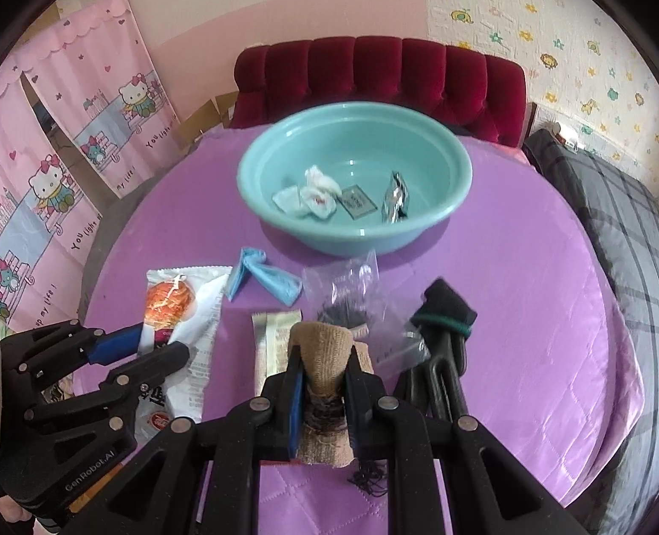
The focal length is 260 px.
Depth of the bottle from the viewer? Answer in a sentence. The camera can't see the bottle from here.
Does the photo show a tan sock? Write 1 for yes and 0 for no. 1
